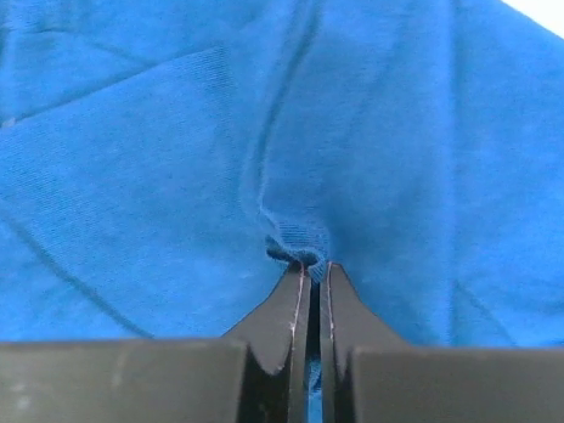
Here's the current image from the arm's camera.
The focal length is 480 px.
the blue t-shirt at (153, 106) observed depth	14.9 cm.
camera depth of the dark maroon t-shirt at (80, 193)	Not in frame.
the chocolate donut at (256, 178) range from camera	Not in this picture.
